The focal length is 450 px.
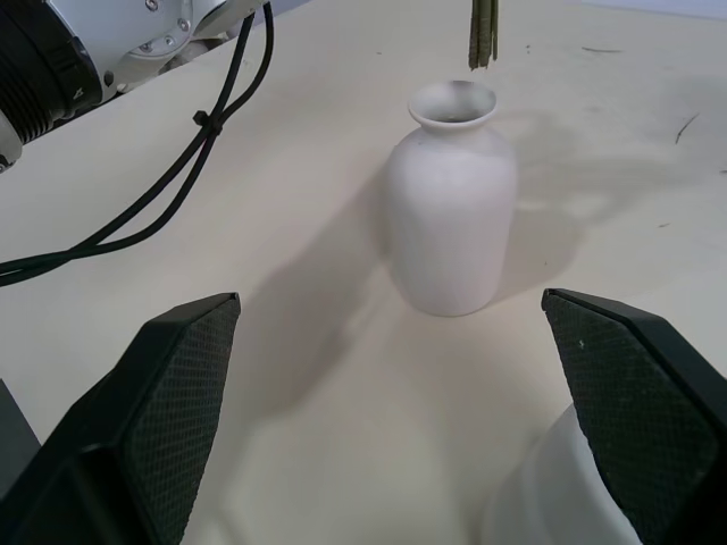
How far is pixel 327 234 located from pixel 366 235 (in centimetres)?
3.1

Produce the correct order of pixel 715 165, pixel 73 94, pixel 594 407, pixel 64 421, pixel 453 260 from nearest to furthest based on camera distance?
pixel 64 421 → pixel 594 407 → pixel 73 94 → pixel 453 260 → pixel 715 165

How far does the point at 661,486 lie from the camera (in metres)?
0.064

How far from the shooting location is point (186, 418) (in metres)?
0.071

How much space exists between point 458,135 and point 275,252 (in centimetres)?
18.4

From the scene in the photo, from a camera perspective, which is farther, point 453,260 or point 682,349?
point 453,260

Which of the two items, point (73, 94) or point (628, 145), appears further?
point (628, 145)

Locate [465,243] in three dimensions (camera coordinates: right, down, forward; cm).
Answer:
(6.0, -1.5, 24.7)

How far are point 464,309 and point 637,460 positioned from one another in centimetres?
22.2

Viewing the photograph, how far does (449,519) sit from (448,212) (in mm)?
152

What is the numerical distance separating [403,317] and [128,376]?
0.250m

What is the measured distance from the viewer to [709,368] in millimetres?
64

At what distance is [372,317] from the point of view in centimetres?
30.8

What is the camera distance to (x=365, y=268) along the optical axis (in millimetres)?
337

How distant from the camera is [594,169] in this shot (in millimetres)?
366

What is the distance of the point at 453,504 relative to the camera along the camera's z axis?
22.0 cm

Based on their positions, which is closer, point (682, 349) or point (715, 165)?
point (682, 349)

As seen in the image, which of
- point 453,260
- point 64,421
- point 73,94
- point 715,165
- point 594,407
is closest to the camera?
point 64,421

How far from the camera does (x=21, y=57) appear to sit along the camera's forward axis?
0.159 metres

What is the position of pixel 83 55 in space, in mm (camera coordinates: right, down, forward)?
(-106, -84, 172)

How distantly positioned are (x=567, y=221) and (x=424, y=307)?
0.132 metres

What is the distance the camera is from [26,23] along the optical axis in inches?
6.21

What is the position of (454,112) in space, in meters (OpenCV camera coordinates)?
(0.049, -0.079, 0.222)
